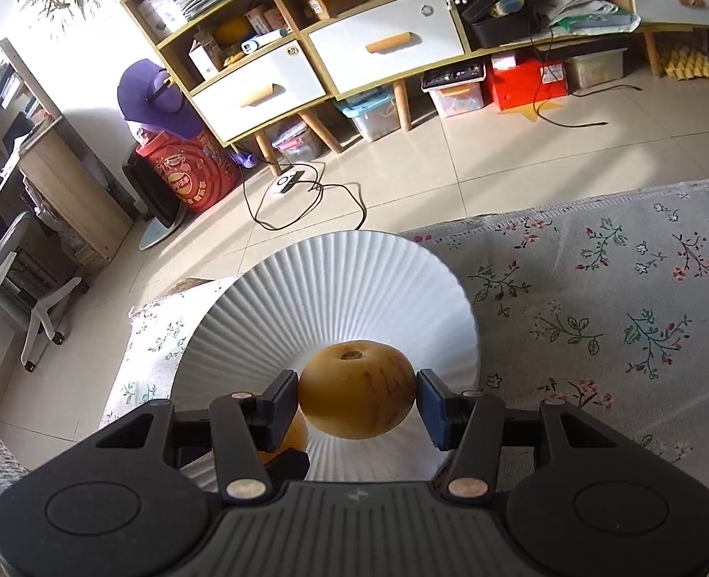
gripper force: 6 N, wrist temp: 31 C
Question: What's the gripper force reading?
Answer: The gripper force reads 6 N.

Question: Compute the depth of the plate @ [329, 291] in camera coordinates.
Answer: 10.1 inches

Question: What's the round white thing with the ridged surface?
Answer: A plate

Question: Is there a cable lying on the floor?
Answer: Yes, a black one

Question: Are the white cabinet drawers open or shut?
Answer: Shut

